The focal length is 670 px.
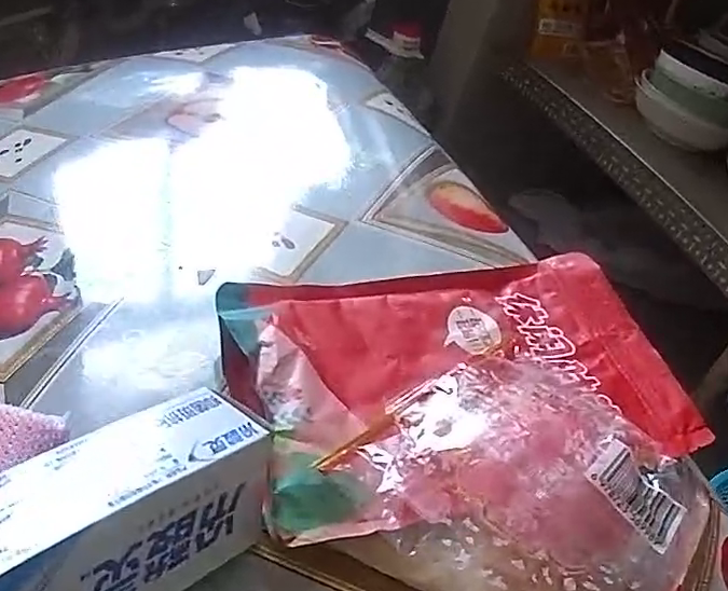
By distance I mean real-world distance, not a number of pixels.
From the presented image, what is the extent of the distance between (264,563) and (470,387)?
4.13 inches

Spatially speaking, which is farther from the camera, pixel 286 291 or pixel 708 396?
pixel 708 396

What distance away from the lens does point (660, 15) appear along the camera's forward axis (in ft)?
3.294

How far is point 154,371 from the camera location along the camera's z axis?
274mm

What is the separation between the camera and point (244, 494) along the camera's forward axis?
0.667ft

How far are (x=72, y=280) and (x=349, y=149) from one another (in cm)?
19.8

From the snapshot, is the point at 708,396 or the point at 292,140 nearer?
the point at 292,140

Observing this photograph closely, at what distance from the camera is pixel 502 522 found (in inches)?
8.49

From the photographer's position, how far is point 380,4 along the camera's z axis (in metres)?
1.216

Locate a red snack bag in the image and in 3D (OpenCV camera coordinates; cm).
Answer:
(480, 339), at (5.5, 2.0, 30.8)

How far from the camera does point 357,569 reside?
0.220 meters

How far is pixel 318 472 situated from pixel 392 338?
0.091m

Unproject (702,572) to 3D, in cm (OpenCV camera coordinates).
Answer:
(13.9, 11.2, 23.1)

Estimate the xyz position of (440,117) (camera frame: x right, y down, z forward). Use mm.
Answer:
(115, -310, 1117)

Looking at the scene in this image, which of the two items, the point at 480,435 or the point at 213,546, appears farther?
the point at 480,435

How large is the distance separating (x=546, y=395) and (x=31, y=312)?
239 millimetres

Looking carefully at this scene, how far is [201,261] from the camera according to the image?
331 millimetres

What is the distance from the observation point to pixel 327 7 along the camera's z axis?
1173 mm

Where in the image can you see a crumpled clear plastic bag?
(534, 511)
